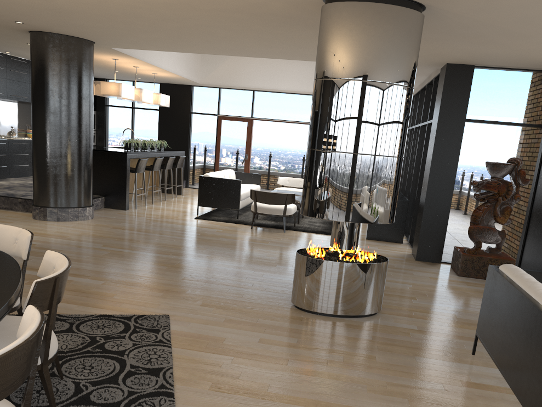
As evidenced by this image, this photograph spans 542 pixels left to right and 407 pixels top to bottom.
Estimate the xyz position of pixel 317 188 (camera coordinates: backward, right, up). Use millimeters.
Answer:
(-4280, 409, 125)

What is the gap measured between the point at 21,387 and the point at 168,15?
4.10 m

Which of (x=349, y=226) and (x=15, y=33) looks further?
(x=15, y=33)

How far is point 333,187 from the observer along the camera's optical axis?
13.8 ft

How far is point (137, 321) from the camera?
3839 millimetres

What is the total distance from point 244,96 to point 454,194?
747 centimetres

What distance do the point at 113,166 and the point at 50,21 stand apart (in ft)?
10.2

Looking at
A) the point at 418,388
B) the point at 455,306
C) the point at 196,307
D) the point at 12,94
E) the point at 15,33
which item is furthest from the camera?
the point at 12,94

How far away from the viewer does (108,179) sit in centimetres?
904

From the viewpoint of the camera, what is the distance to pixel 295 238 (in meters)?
7.84

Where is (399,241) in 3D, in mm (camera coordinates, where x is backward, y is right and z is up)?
(-8242, 2200, -643)

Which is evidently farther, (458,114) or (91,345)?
(458,114)

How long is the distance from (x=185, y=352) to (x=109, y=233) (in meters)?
4.08

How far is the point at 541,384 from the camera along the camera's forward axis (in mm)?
2499

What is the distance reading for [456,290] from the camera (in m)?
5.62

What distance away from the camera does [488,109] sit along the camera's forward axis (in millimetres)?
6760

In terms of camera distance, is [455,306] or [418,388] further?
[455,306]

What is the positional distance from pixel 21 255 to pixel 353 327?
2675 millimetres

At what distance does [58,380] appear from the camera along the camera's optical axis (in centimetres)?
283

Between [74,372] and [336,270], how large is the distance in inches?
91.0

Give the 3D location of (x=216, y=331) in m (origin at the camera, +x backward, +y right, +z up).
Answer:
(-3.81, -0.44, -1.03)

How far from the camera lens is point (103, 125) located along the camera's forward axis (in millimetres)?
13730

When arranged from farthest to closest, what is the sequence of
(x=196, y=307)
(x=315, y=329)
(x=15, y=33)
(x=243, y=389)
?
(x=15, y=33)
(x=196, y=307)
(x=315, y=329)
(x=243, y=389)
